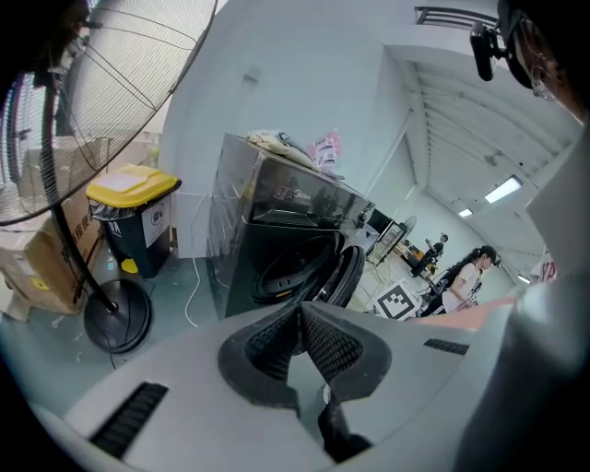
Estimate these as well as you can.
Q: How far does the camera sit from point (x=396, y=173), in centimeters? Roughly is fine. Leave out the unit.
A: 256
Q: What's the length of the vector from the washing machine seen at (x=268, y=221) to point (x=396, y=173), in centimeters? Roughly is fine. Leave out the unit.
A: 350
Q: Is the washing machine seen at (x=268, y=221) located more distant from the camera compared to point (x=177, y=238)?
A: No.
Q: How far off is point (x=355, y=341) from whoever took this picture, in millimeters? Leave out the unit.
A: 52
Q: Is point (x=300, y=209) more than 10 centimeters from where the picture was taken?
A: Yes.
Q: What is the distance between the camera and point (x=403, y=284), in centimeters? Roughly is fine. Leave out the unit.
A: 21
